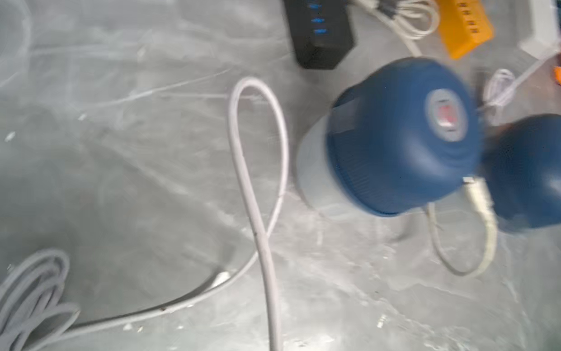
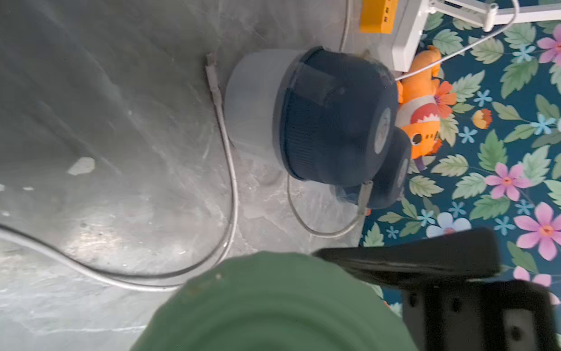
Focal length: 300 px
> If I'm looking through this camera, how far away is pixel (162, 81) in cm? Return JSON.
{"value_cm": 19.2}
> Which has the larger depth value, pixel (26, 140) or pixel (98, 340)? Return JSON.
{"value": "pixel (98, 340)"}
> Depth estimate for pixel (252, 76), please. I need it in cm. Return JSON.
{"value_cm": 21.6}
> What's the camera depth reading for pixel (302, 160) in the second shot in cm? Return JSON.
{"value_cm": 21.1}
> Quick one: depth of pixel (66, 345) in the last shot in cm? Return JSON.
{"value_cm": 17.5}
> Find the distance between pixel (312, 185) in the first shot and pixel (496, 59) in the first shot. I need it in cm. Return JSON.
{"value_cm": 37.7}
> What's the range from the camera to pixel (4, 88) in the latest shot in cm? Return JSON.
{"value_cm": 13.2}
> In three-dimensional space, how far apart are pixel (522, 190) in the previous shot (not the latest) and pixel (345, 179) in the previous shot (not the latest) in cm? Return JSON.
{"value_cm": 14.9}
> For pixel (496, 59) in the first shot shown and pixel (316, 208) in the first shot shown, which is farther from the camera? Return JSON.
{"value": "pixel (496, 59) in the first shot shown"}
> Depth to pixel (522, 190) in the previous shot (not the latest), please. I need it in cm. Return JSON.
{"value_cm": 23.2}
